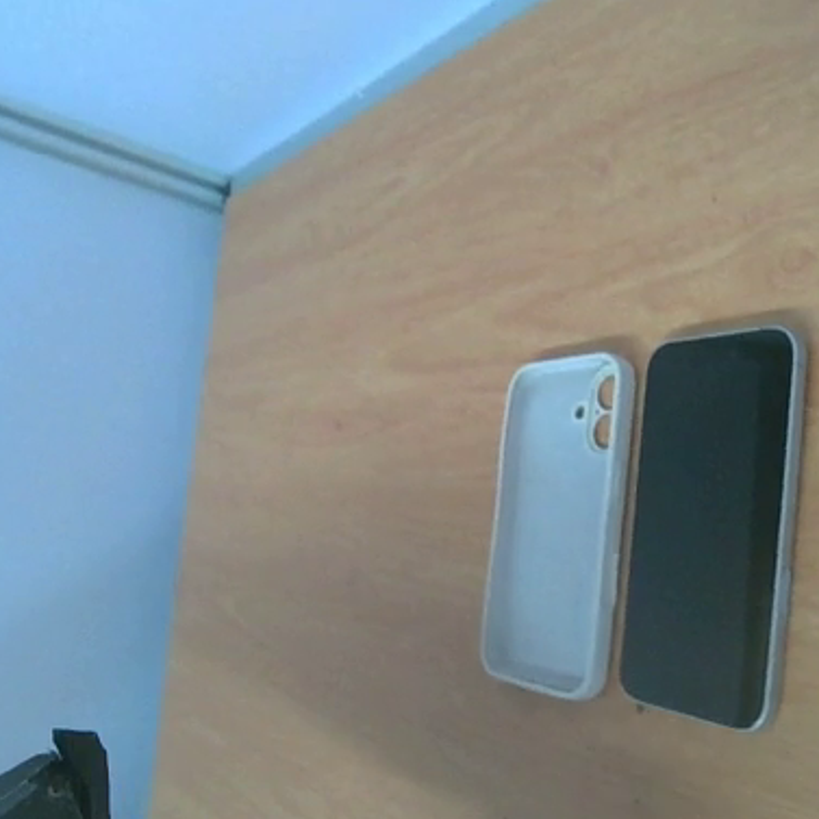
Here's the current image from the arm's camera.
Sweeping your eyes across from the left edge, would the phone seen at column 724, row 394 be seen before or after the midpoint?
After
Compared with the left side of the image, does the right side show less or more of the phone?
More
